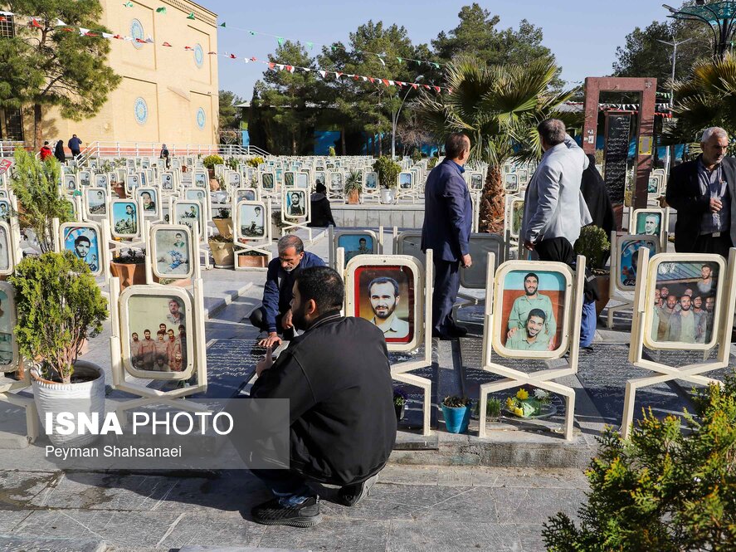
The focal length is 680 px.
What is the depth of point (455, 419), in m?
3.88
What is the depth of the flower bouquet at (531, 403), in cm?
412.1
